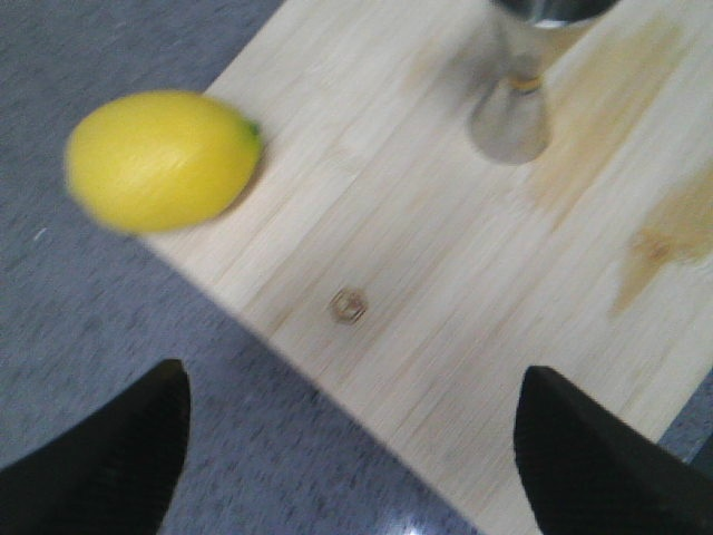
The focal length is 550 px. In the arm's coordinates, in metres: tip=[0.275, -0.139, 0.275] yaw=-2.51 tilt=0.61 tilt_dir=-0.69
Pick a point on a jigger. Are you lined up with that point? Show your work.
Jigger: pixel (538, 30)
Spot straight below the gripper: (396, 388)
Gap right in the picture ≈ 0.050 m
Gap up in the picture ≈ 0.118 m
Picture right, in the arm's axes = (cos(yaw), sin(yaw)) = (cos(-2.51), sin(-2.51)) = (-0.807, -0.590)
Picture up, in the arm's axes = (-sin(yaw), cos(yaw)) = (0.590, -0.807)
Move = gap right × picture right + gap up × picture up = 0.050 × (-0.807, -0.590) + 0.118 × (0.590, -0.807) = (0.029, -0.125) m
New position = tip + move = (0.275, -0.139) + (0.029, -0.125) = (0.304, -0.264) m
Length of the move = √(0.029² + (-0.125)²) = 0.128 m
Lined up (within 0.02 m)? 0.128 ≥ 0.02, so no
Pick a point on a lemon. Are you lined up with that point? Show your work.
Lemon: pixel (159, 161)
Spot straight below the gripper: (396, 388)
Gap right in the picture ≈ -0.097 m
Gap up in the picture ≈ 0.089 m
Picture right, in the arm's axes = (cos(yaw), sin(yaw)) = (cos(-2.51), sin(-2.51)) = (-0.807, -0.590)
Picture up, in the arm's axes = (-sin(yaw), cos(yaw)) = (0.590, -0.807)
Move = gap right × picture right + gap up × picture up = -0.097 × (-0.807, -0.590) + 0.089 × (0.590, -0.807) = (0.131, -0.015) m
New position = tip + move = (0.275, -0.139) + (0.131, -0.015) = (0.406, -0.154) m
Length of the move = √(0.131² + (-0.015)²) = 0.132 m
Lined up (within 0.02 m)? 0.132 ≥ 0.02, so no
